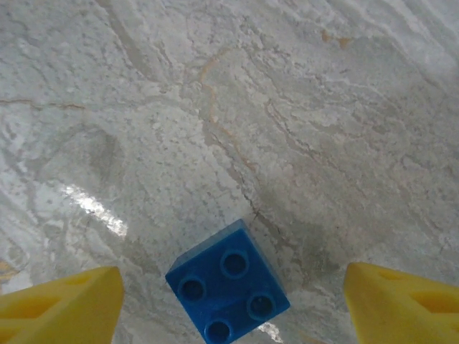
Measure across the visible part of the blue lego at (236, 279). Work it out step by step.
Physical size ≈ 3.1 cm
Endpoints: (186, 310), (267, 261)
Size in pixels = √((267 - 186)² + (310 - 261)²) = 95 px
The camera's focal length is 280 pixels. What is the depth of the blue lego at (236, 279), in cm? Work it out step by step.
Depth = focal length × physical size / size in pixels = 280 × 3.1 / 95 = 9.1 cm
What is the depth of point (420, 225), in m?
0.110
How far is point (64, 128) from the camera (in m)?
0.114
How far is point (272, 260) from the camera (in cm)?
11.2
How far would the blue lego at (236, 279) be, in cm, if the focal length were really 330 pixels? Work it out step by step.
Depth = focal length × physical size / size in pixels = 330 × 3.1 / 95 = 10.8 cm
